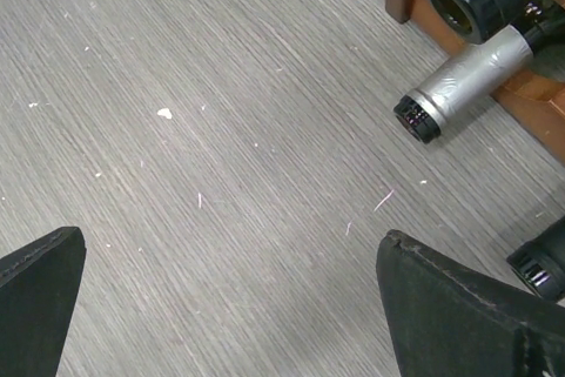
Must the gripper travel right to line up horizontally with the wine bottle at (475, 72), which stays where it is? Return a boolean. true
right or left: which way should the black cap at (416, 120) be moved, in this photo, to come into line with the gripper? left
